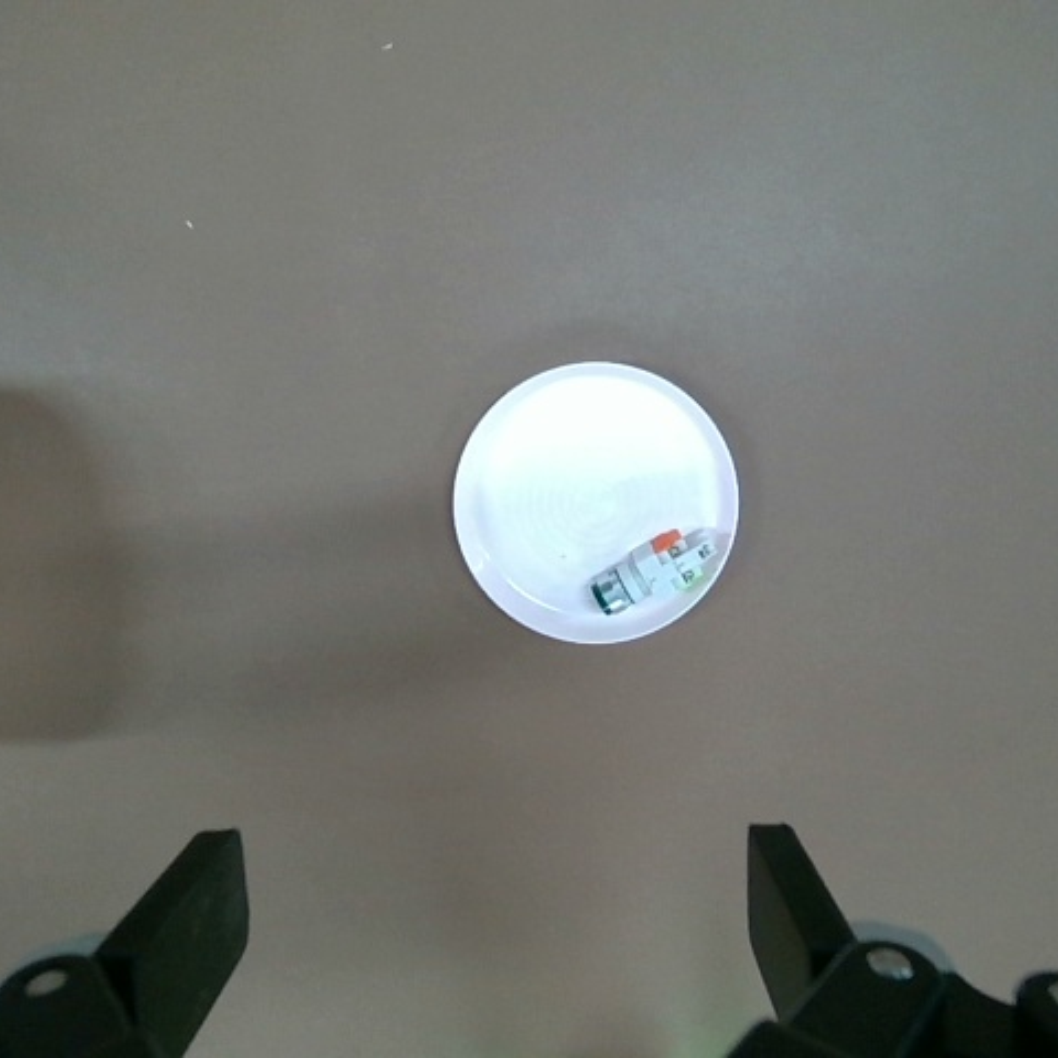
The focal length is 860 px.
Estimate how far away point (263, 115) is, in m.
0.52
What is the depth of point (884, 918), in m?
0.61
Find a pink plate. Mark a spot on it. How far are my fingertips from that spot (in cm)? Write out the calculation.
Where the fingertips would meet: at (497, 843), depth ≈ 16.4 cm
Pink plate: at (571, 483), depth ≈ 54.4 cm
Forward = object depth - fingertip depth = 54.4 - 16.4 = 38.0 cm
Right of the fingertips ≈ 2.2 cm
Down from the fingertips ≈ -9.1 cm
Straight-line distance = √(forward² + right² + down²) = √(38.0² + 2.2² + (-9.1)²) = 39.1 cm
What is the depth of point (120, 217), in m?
0.54
